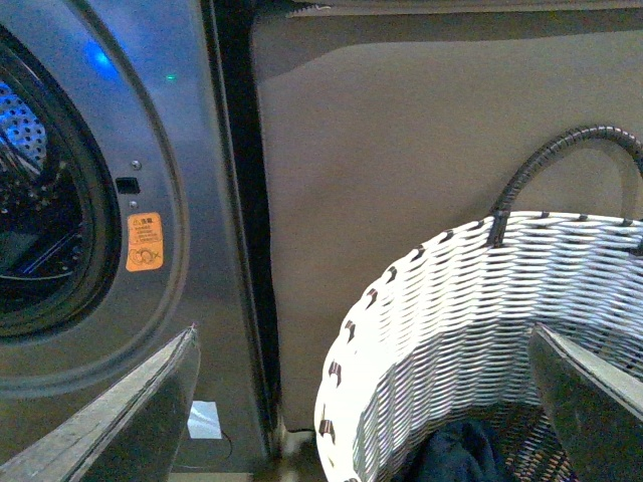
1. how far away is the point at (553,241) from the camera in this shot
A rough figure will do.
Approximately 35 cm
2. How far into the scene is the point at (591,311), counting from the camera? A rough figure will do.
Approximately 38 cm
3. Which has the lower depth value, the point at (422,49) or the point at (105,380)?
The point at (422,49)
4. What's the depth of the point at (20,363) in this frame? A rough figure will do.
Approximately 46 cm
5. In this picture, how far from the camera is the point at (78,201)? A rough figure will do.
Approximately 36 cm
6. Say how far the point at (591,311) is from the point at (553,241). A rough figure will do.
Approximately 9 cm
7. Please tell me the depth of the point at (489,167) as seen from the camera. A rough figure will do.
Approximately 34 cm
